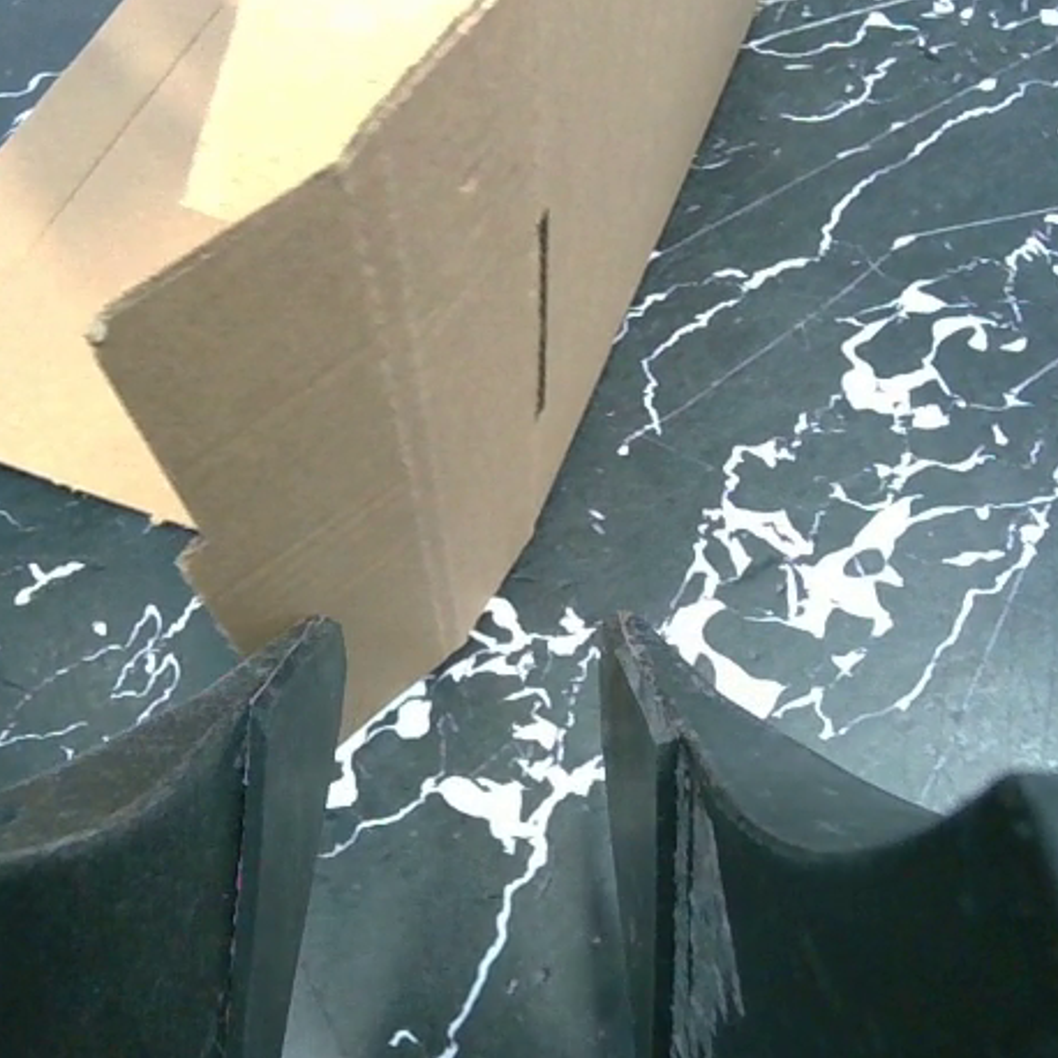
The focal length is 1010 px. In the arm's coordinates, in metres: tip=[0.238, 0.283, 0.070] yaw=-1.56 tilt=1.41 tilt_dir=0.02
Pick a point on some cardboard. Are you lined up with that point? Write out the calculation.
Cardboard: at (322, 255)
Spot straight below the gripper: (501, 755)
Gap right in the picture ~ -0.010 m
Gap up in the picture ~ 0.023 m
Picture right, in the arm's axes = (cos(yaw), sin(yaw)) = (cos(-1.56), sin(-1.56)) = (0.011, -1.000)
Picture up, in the arm's axes = (-sin(yaw), cos(yaw)) = (1.000, 0.011)
Move = gap right * picture right + gap up * picture up = -0.010 * (0.011, -1.000) + 0.023 * (1.000, 0.011) = (0.023, 0.010) m
Goal = tip + move = (0.238, 0.283) + (0.023, 0.010) = (0.261, 0.293) m
Length of the move = sqrt(0.023**2 + 0.010**2) = 0.025 m
Lined up (within 0.02 m)? 0.025 >= 0.02, so no
